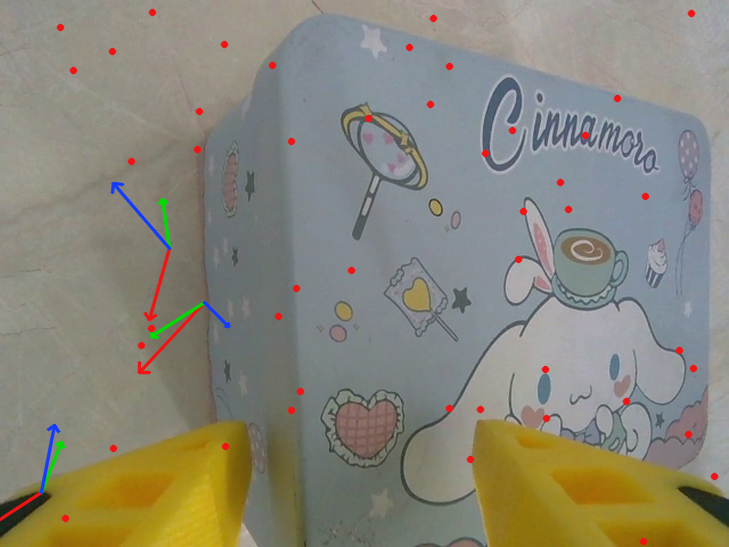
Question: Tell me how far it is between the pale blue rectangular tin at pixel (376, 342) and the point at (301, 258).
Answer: I'd say 0.9 in.

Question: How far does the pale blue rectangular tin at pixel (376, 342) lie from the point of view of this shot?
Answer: Around 3.5 in.

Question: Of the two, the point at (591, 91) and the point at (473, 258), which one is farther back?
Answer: The point at (591, 91) is further.

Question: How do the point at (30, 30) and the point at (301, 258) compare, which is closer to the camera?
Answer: The point at (301, 258) is in front.

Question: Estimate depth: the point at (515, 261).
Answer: Roughly 4.4 in from the viewpoint.

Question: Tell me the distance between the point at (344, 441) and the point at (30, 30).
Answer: I get 5.3 in.

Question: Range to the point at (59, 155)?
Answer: It's about 4.9 in away.

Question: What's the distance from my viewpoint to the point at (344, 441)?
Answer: 3.4 in.

